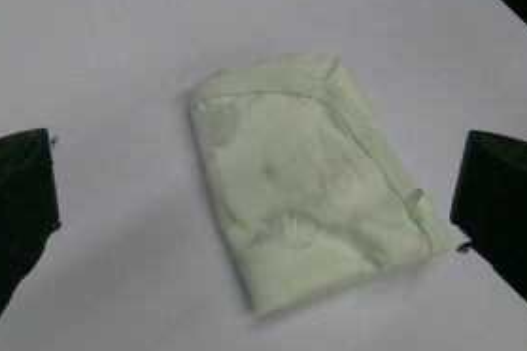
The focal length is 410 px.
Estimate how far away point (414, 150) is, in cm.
26.4
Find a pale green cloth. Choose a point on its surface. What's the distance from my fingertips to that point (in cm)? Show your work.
Where the fingertips would meet: pixel (265, 150), depth ≈ 11.2 cm
Pale green cloth: pixel (327, 217), depth ≈ 20.4 cm
Forward = object depth − fingertip depth = 20.4 − 11.2 = 9.2 cm
Right of the fingertips ≈ 3.9 cm
Down from the fingertips ≈ 3.5 cm
Straight-line distance = √(forward² + right² + down²) = √(9.2² + 3.9² + 3.5²) = 10.6 cm
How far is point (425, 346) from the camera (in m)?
0.208
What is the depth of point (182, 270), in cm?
19.1
